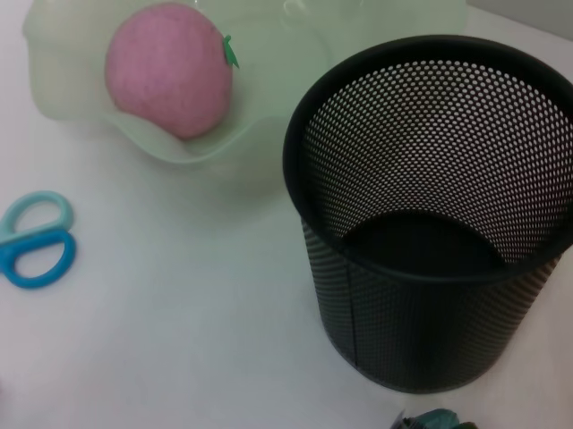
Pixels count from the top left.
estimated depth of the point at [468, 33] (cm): 31.8
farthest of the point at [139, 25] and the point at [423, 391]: point at [139, 25]
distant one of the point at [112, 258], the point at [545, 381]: point at [112, 258]
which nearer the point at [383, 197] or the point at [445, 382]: point at [445, 382]
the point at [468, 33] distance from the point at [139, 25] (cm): 18.6
